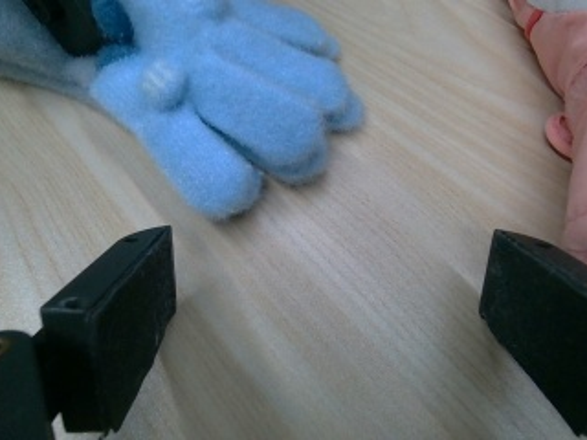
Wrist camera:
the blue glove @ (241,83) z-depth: 4.4 inches
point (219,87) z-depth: 4.3 inches
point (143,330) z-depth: 2.9 inches
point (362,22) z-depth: 6.3 inches
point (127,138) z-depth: 5.1 inches
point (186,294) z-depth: 4.1 inches
